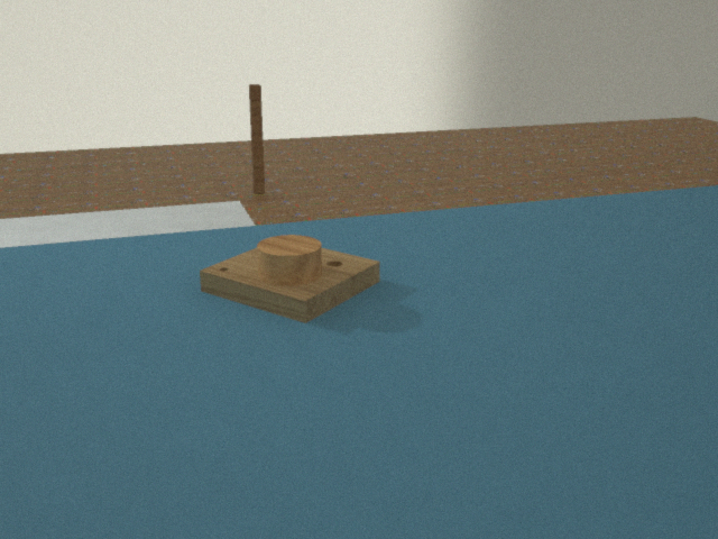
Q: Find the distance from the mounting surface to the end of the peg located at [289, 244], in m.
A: 0.026
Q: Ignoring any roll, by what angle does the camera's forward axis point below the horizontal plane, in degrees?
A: 21
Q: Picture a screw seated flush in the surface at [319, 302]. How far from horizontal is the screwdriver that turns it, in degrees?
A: 0
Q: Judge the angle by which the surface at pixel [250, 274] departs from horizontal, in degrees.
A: 0
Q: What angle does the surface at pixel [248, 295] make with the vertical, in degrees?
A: 0
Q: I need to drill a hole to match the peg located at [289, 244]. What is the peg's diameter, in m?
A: 0.054
